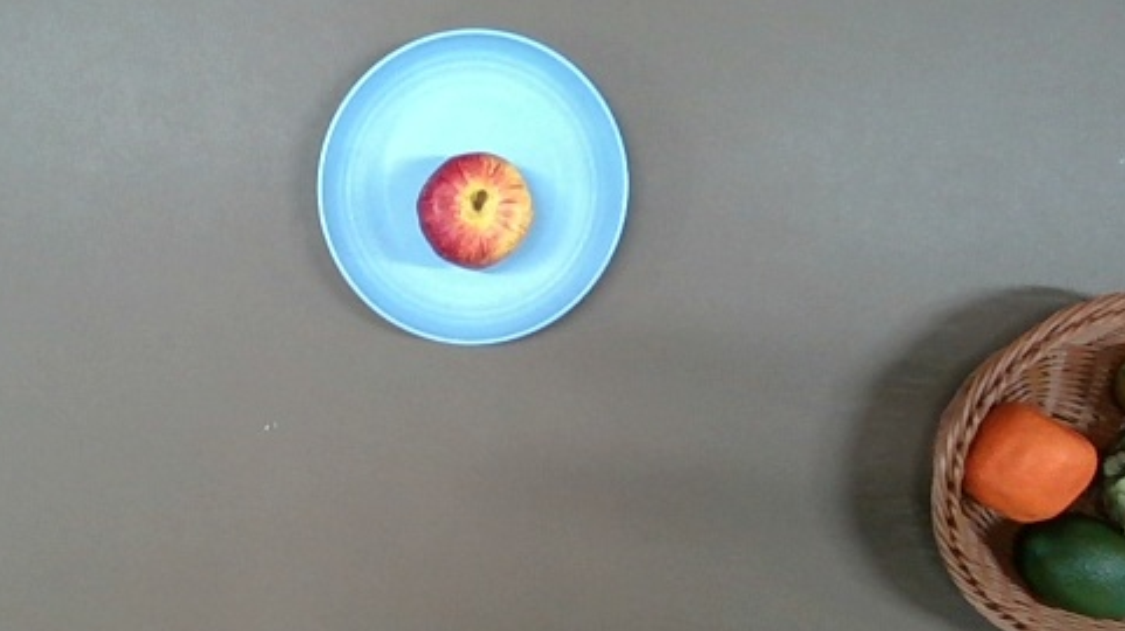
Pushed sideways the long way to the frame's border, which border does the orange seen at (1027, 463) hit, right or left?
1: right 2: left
2
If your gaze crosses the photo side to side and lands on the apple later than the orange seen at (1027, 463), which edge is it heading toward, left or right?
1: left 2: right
1
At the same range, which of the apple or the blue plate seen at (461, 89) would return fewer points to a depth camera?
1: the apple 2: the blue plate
1
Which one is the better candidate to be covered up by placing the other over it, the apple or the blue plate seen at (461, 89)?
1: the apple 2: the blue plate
1
